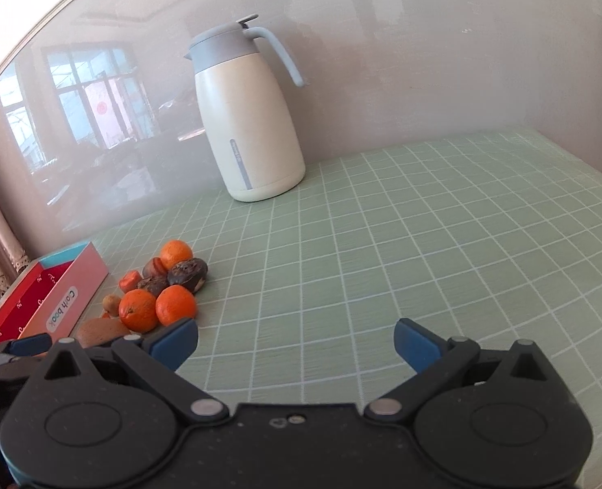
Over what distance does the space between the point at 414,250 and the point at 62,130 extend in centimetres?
73.1

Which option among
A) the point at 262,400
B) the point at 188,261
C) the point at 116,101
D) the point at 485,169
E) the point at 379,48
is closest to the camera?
the point at 262,400

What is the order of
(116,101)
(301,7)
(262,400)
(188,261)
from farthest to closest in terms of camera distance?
(116,101) → (301,7) → (188,261) → (262,400)

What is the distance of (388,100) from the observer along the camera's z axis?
18.77 inches

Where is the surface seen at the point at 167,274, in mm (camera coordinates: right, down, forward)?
(-157, 35, 330)

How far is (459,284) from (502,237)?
7.9cm

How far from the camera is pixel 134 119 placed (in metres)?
0.495

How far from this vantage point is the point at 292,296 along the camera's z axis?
0.261m

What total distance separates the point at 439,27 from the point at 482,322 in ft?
1.650

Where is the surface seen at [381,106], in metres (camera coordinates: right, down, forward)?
(0.142, -0.245, 0.483)

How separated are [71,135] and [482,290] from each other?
0.769 meters

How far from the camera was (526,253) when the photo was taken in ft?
0.696

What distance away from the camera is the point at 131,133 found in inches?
20.06

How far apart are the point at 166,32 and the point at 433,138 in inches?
20.37

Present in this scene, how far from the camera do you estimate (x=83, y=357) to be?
6.4 centimetres

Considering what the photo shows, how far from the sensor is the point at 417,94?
1.530ft

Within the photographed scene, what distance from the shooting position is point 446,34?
1.308 feet

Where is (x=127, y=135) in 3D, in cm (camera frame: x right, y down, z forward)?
(-34.9, -22.3, 51.1)

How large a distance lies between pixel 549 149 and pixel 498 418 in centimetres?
52.2

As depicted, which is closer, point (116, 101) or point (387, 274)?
point (387, 274)

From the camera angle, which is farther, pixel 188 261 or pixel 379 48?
pixel 379 48

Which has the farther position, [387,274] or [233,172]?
[233,172]

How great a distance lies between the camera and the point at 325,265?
0.933 ft
